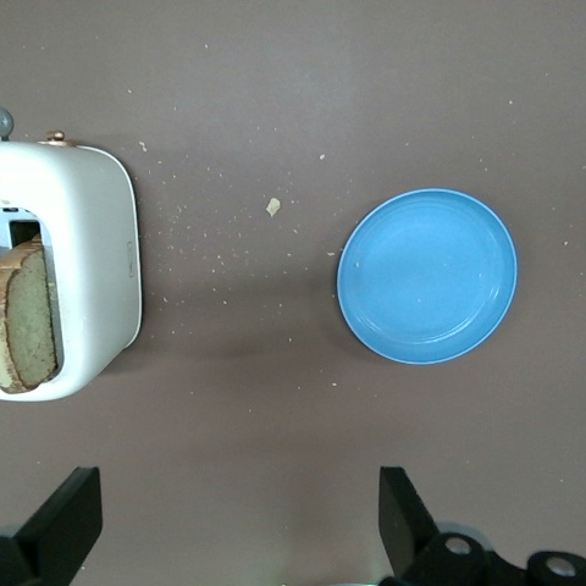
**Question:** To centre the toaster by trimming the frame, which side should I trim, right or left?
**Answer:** Right

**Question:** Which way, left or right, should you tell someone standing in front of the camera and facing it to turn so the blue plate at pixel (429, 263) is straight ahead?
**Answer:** Left

